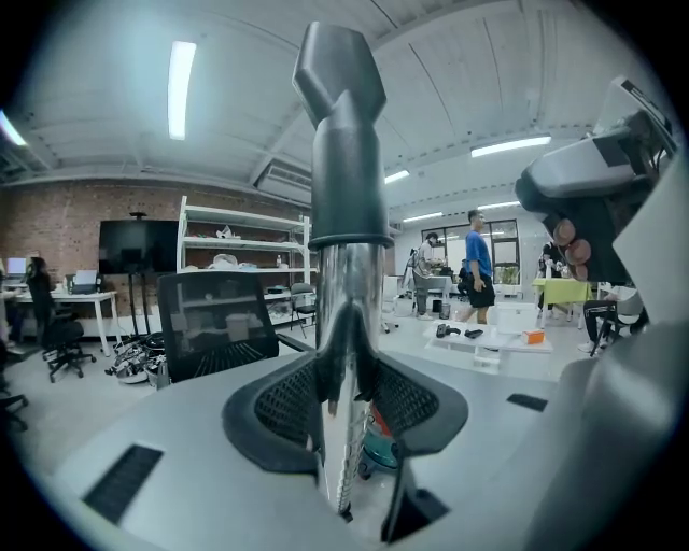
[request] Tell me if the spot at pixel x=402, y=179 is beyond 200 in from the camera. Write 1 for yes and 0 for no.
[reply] 0
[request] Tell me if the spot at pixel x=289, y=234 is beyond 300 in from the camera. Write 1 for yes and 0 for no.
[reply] 0
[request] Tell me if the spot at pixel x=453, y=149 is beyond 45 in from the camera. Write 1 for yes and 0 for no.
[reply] 1
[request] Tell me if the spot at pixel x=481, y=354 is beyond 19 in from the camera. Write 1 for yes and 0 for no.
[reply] 1
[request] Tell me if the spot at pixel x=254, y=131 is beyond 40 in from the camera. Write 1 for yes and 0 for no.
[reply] 1
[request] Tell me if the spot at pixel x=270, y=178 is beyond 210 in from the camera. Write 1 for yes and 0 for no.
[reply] 0
